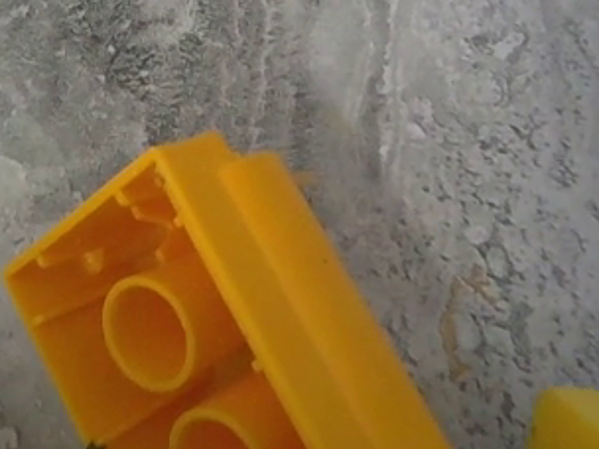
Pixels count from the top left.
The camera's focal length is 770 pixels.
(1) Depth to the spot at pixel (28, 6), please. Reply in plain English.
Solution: About 11.3 centimetres from the camera.
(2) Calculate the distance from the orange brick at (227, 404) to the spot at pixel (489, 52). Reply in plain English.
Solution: Around 7.1 centimetres, point to point.
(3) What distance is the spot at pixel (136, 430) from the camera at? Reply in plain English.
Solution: Maybe 9.3 centimetres.
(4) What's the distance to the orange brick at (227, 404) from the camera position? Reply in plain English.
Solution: That's 8.3 centimetres.
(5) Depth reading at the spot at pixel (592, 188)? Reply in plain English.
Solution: The spot at pixel (592, 188) sits about 12.1 centimetres away.
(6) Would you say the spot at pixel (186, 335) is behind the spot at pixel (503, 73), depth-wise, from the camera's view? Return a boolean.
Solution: false
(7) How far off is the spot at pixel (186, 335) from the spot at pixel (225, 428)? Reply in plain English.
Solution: Looks like 1.1 centimetres.
